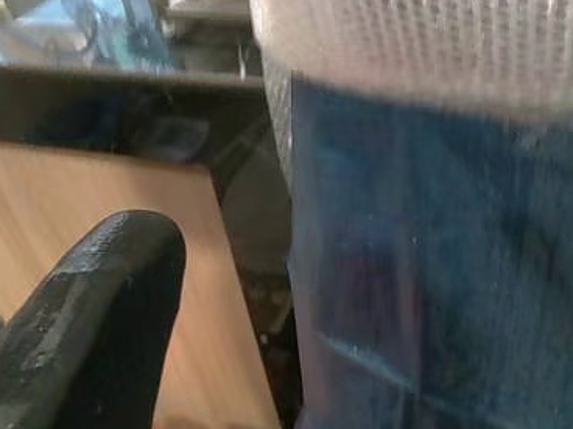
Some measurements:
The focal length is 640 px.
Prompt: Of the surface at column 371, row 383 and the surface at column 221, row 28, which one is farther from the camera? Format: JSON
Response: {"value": "surface at column 221, row 28"}

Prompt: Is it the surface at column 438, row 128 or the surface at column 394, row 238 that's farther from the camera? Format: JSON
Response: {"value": "surface at column 394, row 238"}

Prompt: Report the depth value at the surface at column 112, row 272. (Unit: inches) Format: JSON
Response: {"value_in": 3.0}

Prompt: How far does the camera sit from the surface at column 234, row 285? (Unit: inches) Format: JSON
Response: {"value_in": 25.0}

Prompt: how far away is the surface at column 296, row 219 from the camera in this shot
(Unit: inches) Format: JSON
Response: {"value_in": 16.4}

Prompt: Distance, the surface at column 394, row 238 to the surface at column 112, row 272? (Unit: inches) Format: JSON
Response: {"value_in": 11.1}

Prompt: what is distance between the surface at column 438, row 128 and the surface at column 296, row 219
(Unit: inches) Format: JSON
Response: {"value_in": 5.9}

